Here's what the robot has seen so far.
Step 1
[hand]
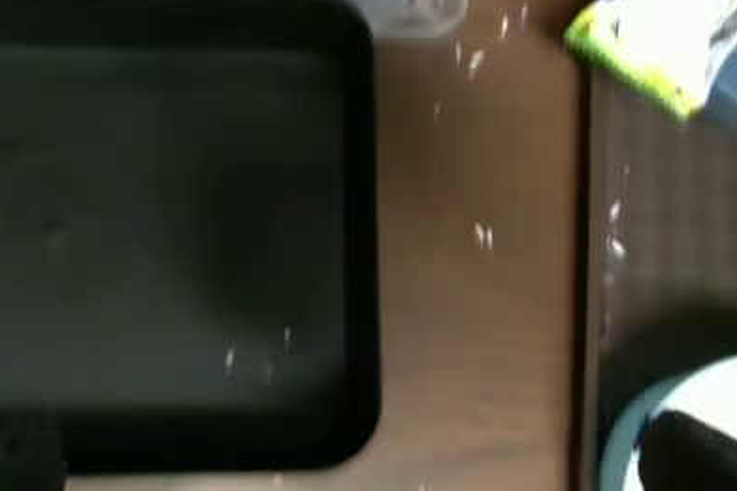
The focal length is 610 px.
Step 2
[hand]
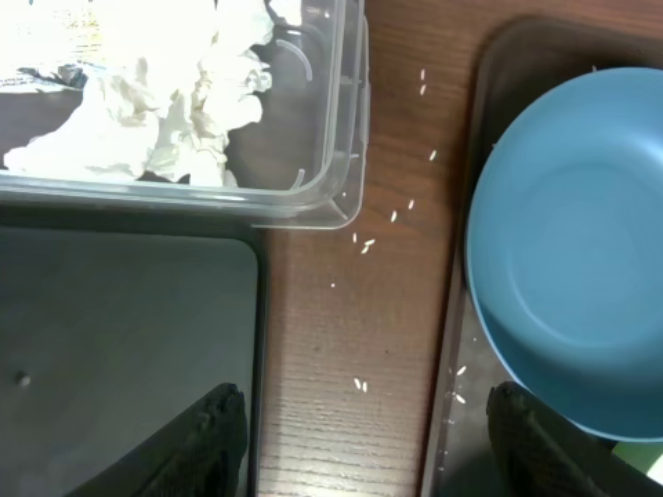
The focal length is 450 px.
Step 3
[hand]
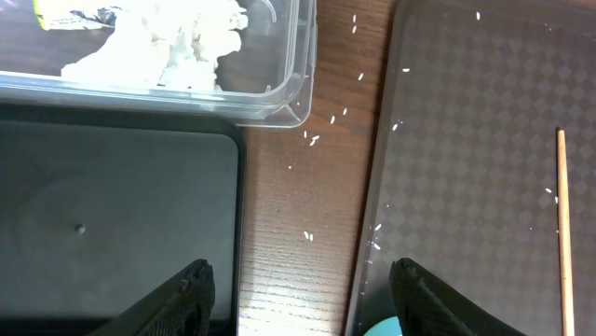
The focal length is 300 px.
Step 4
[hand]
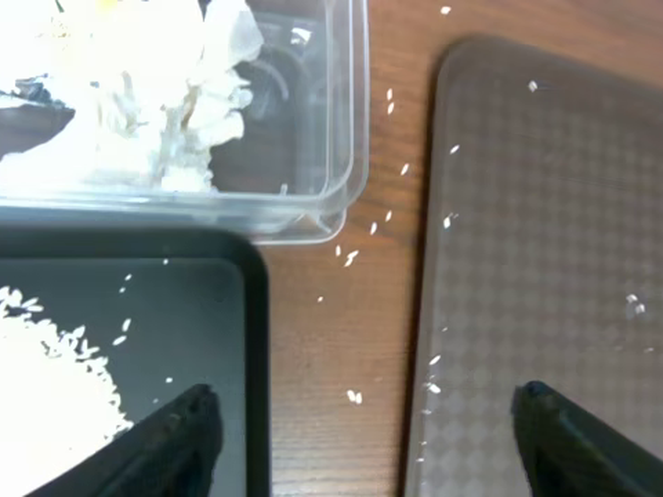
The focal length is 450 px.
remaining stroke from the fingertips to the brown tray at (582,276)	21.1 centimetres
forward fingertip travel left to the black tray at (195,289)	13.8 centimetres
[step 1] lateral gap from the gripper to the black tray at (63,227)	12.1 centimetres left
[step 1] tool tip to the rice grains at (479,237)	19.3 centimetres
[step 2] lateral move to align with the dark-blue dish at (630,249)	17.2 centimetres right
